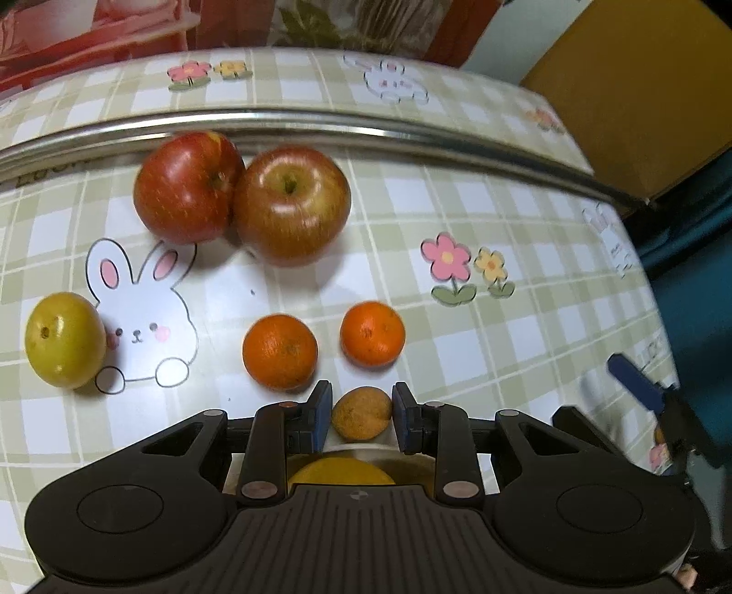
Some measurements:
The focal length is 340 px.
Suppose the small brown fruit at x=362, y=413 is centered in the frame; which way should the camera turn to center the green fruit at x=77, y=326 instead, left or right?
left
If the green fruit at x=77, y=326 stays put and the small brown fruit at x=362, y=413 is nudged so they separate, which way is the small brown fruit at x=362, y=413 nudged, right or left, as the camera sees it?
right
